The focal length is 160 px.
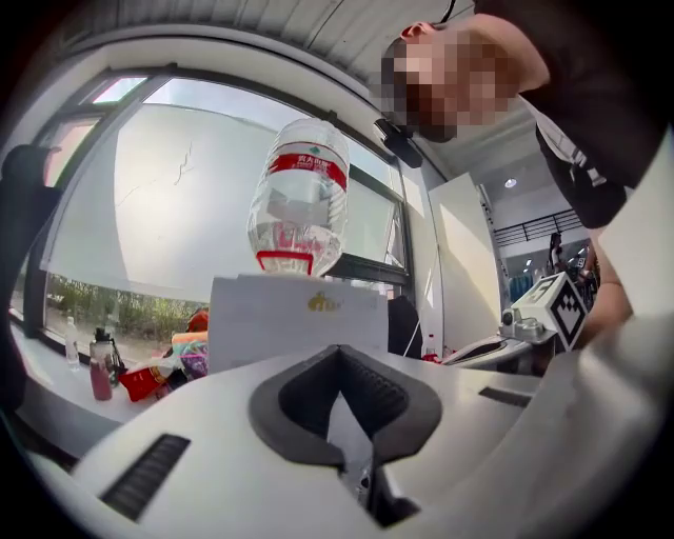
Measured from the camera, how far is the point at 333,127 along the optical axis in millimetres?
357

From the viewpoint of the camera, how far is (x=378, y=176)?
152.1cm

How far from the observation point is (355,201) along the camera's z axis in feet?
3.859

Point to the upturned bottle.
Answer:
[299,210]

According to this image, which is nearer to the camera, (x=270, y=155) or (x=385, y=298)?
(x=385, y=298)

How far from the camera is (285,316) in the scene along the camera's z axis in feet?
0.594

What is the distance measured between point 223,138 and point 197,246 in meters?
0.711

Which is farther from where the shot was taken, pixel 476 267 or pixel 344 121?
pixel 344 121

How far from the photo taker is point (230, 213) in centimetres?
68.9

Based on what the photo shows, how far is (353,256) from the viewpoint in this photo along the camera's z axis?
0.992 m

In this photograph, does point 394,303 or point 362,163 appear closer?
point 394,303

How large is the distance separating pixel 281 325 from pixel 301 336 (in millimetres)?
29

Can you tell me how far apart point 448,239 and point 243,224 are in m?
1.427

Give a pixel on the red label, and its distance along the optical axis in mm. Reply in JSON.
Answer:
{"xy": [311, 166], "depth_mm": 293}

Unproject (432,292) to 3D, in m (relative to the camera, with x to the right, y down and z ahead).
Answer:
(0.767, 0.192, 1.186)

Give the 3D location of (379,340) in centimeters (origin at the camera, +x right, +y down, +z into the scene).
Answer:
(7.2, 12.6, 25.9)

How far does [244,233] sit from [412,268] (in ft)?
4.329

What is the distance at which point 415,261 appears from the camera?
1365 mm

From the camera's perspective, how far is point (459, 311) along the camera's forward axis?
0.985 m
